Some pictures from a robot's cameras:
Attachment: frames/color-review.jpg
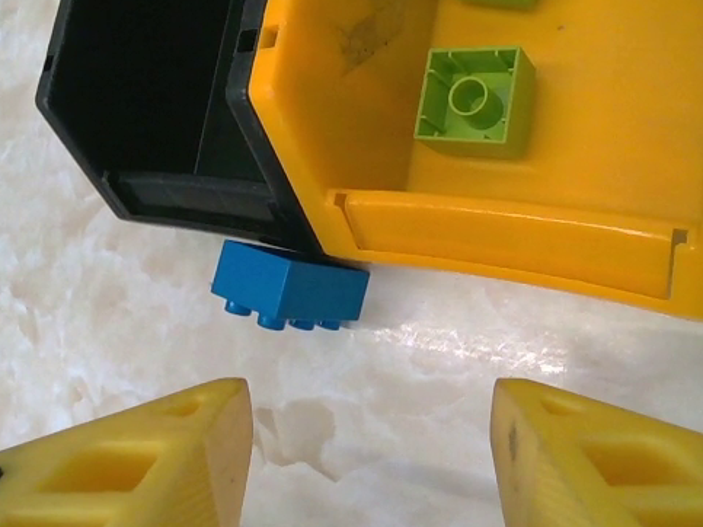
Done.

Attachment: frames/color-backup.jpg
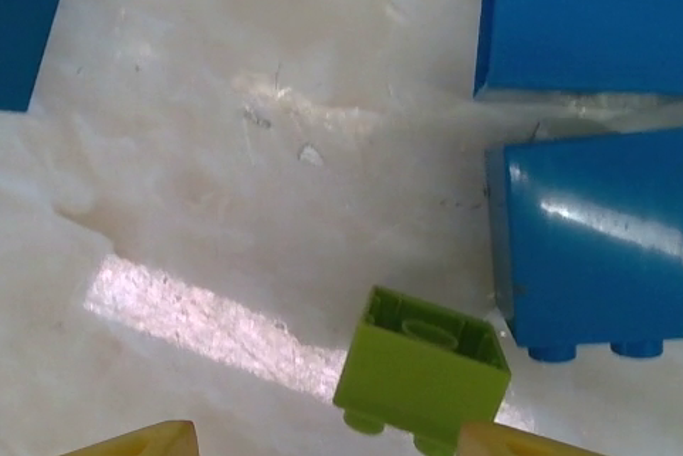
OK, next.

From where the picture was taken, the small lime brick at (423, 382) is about 11.0 centimeters away.
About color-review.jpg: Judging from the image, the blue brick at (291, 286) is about 5.6 centimeters long.
